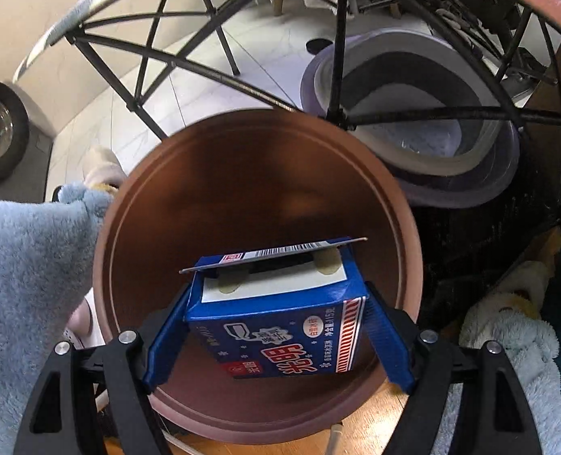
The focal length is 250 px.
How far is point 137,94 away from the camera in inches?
14.59

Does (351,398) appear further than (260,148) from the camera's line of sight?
No

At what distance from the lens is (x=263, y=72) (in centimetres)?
68.7

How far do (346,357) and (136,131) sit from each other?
0.890 meters

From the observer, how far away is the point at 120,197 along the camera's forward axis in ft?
0.639

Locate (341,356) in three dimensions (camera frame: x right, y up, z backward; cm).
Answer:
(3.3, -7.0, -12.1)

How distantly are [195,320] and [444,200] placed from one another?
0.353 meters

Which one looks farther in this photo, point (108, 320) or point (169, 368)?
point (108, 320)

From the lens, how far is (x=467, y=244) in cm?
42.7

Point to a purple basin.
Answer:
(420, 125)

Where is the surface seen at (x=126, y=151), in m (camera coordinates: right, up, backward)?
(-0.511, 0.252, -0.689)

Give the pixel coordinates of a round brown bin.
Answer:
(214,174)

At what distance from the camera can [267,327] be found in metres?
0.102

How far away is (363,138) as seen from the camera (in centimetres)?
31.1

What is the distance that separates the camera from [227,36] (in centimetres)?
79.9

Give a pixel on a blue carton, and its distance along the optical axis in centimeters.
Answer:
(278, 328), 10.3 centimeters

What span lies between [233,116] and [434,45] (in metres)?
0.500

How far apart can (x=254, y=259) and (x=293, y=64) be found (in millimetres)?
790

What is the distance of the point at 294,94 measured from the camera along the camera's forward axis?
0.638m

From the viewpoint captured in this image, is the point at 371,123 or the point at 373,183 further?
the point at 371,123
